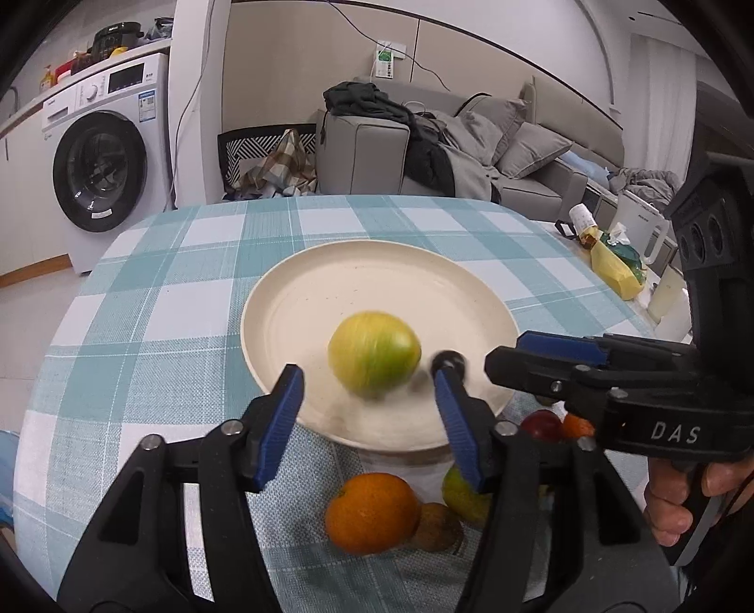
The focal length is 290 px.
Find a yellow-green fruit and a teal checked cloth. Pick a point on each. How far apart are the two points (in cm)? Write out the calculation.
Yellow-green fruit: at (372, 350), depth ≈ 13.8 cm
Teal checked cloth: at (145, 352), depth ≈ 16.9 cm
Gap in the image plane ≈ 17.3 cm
Depth gap = 16.9 − 13.8 = 3.1 cm
Total distance = √(gap in the image plane² + depth gap²) = √(17.3² + 3.1²) = 17.6 cm
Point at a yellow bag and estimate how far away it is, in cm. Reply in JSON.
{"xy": [608, 267], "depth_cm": 48.7}
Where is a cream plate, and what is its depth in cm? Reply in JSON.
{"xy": [297, 305], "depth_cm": 22.2}
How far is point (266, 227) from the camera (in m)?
0.34
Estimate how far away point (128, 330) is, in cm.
18.0
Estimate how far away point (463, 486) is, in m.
0.10
